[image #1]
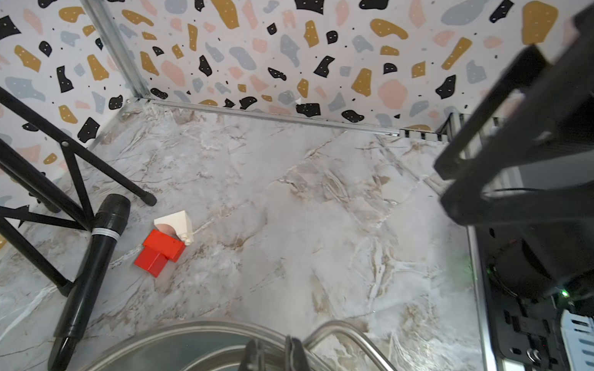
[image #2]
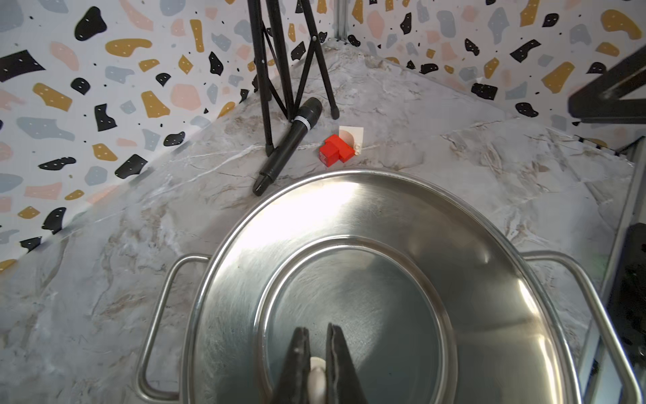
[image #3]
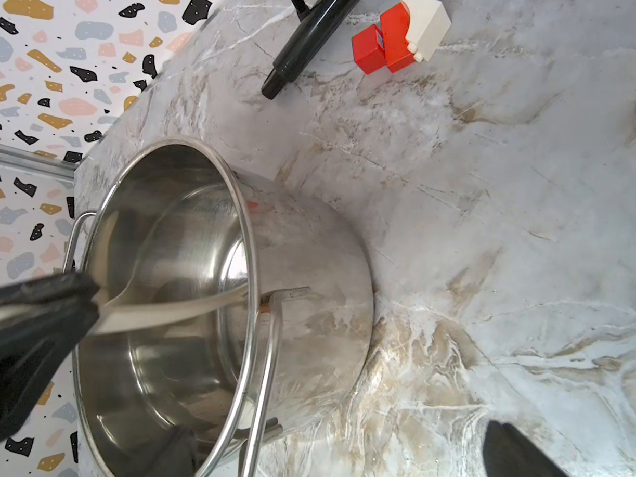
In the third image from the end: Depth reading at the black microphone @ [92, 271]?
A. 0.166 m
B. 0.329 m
B
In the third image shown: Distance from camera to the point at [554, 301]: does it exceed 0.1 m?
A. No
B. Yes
B
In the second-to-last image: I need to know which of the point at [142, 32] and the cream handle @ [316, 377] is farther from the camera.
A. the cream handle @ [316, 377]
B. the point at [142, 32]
B
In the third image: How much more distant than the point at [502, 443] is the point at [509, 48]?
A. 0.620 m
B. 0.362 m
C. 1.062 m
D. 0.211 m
D
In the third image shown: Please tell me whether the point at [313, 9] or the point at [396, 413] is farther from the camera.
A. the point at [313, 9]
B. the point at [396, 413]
A
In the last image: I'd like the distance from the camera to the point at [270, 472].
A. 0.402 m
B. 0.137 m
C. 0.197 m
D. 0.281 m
A
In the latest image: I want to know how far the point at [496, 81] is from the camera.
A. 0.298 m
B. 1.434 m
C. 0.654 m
A
